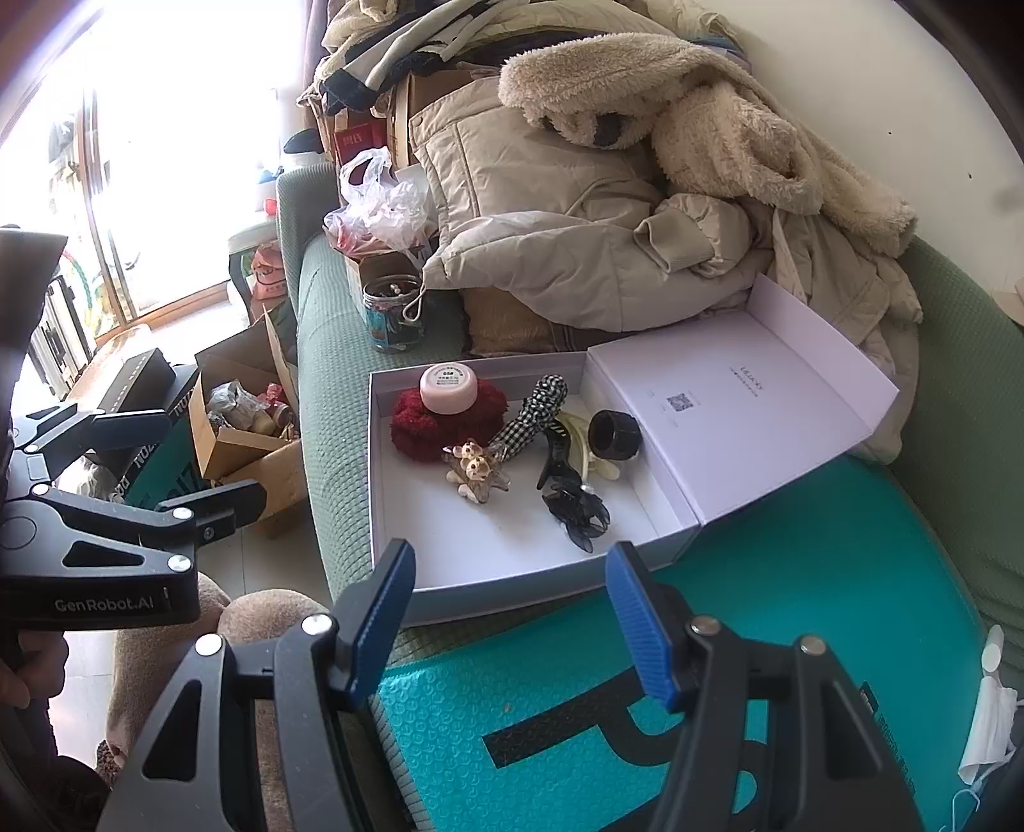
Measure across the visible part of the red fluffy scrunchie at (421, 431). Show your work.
True size ≈ 10.1 cm
Opposite edges: (391, 429), (503, 414)
Size in the image = sqrt((503 - 391)^2 + (429 - 414)^2) = 113 px
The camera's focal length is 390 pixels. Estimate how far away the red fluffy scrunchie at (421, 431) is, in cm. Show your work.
Depth = focal length * true size / size in the image = 390 * 10.1 / 113 = 34.9 cm
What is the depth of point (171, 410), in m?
0.618
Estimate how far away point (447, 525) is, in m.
0.309
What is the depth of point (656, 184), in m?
0.423
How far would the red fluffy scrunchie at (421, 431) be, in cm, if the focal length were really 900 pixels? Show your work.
Depth = focal length * true size / size in the image = 900 * 10.1 / 113 = 80.4 cm
